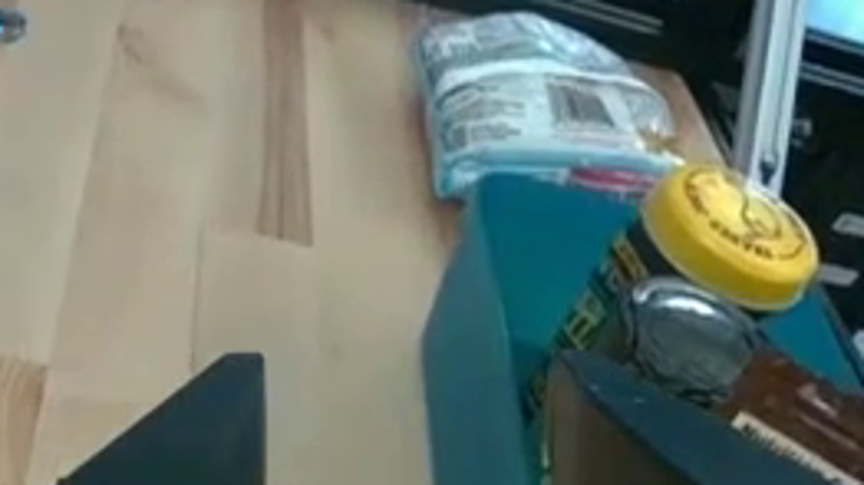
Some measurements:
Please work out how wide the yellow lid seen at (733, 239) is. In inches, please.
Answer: ~1.9 in
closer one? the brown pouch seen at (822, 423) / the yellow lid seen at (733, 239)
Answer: The brown pouch
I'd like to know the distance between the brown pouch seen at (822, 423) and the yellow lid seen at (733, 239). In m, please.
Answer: ~0.067 m
